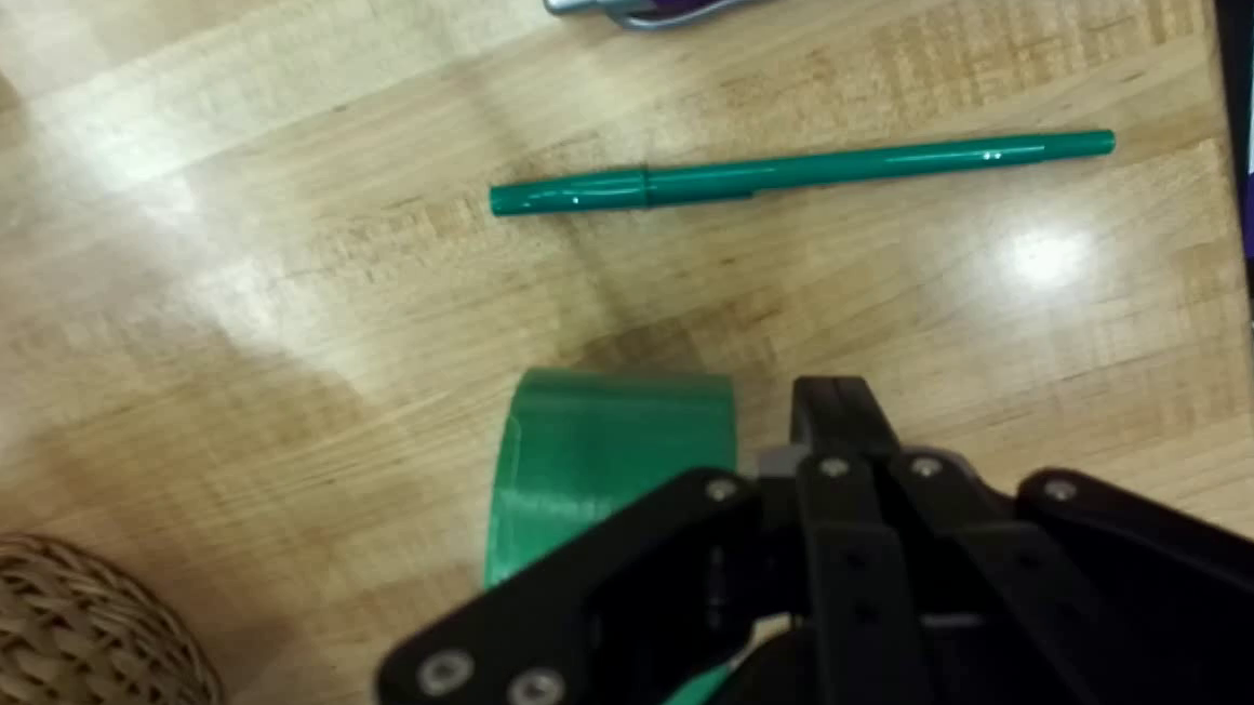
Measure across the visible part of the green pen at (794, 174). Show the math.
Physical size ≈ 15.6 cm
Endpoints: (488, 201), (1115, 146)
Size in pixels = √((1115 − 488)² + (201 − 146)²) = 629 px
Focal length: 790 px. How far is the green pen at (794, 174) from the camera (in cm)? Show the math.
Distance from the camera = focal length × physical size / size in pixels = 790 × 15.6 / 629 = 19.6 cm
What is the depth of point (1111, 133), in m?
0.195
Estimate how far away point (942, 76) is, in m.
0.196
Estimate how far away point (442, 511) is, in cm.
23.8
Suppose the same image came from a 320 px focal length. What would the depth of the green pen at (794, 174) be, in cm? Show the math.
Distance from the camera = focal length × physical size / size in pixels = 320 × 15.6 / 629 = 7.9 cm
